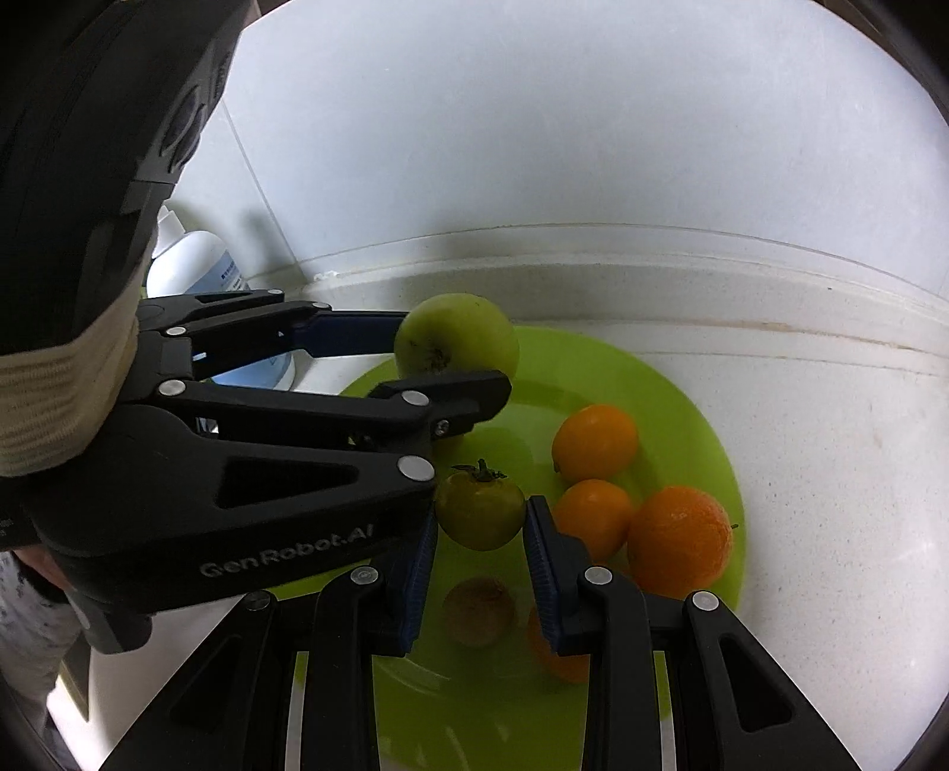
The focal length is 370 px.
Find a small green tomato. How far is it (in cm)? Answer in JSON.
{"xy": [479, 507], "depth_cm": 10.8}
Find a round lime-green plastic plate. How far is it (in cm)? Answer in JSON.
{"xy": [452, 707], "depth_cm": 10.6}
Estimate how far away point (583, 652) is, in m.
0.07
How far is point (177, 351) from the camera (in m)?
0.07
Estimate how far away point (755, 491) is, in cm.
14.1
